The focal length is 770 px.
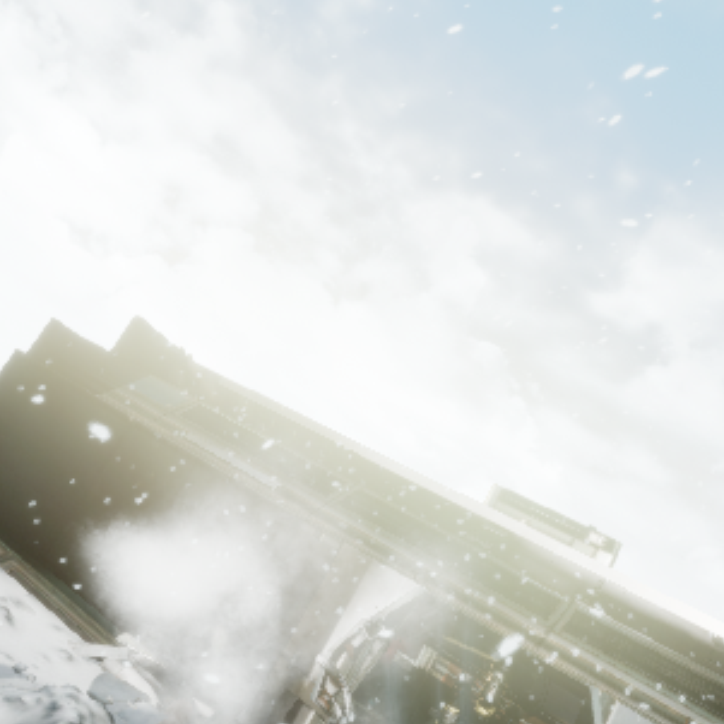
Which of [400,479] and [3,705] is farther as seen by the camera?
[400,479]

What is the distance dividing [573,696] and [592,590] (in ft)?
19.9

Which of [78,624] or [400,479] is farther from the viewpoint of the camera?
[400,479]

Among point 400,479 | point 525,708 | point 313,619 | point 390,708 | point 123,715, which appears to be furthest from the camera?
point 390,708

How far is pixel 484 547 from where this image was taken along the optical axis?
12270 mm

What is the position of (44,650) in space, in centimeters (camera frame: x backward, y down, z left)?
(-937, 355, 392)

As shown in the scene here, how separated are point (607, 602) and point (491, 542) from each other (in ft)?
6.12

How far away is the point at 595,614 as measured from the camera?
1026cm

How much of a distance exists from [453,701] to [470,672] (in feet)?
6.16

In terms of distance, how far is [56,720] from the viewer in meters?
6.69

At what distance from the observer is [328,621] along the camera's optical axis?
9911 millimetres

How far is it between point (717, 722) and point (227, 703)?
18.7 ft

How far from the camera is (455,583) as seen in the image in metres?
10.4

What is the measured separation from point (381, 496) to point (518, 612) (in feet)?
9.15

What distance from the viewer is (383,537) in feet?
36.5

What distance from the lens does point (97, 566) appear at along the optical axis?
1181 centimetres

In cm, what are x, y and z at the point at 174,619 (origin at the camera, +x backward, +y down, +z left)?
(-1098, 368, 271)

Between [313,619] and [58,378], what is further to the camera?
[58,378]

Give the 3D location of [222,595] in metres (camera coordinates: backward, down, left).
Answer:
(-10.89, 3.30, 2.00)

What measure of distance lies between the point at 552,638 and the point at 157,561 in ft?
18.6

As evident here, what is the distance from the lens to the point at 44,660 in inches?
357

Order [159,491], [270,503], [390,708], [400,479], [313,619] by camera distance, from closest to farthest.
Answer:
1. [313,619]
2. [270,503]
3. [159,491]
4. [400,479]
5. [390,708]

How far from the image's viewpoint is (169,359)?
1699cm
